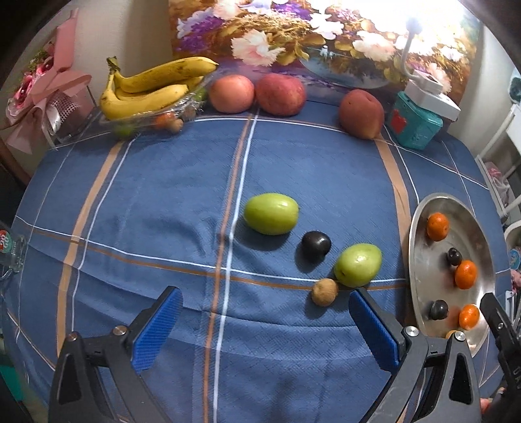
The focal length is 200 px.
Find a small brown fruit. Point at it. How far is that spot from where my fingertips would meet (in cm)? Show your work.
Where the fingertips would meet: pixel (263, 280), depth: about 13.1 cm
Small brown fruit: pixel (324, 292), depth: about 15.7 cm
Forward = object depth - fingertip depth = 15.7 - 13.1 = 2.6 cm
Right of the fingertips: about 5.1 cm
Down from the fingertips: about 1.9 cm
Distance = sqrt(forward^2 + right^2 + down^2) = sqrt(2.6^2 + 5.1^2 + 1.9^2) = 6.0 cm
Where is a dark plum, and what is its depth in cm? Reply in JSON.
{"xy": [316, 245], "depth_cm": 17.4}
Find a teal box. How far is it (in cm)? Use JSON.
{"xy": [415, 122], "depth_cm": 21.7}
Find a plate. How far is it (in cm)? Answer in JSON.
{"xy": [420, 260], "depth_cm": 18.7}
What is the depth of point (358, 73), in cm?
23.7
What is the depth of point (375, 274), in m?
0.157
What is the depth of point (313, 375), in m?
0.140
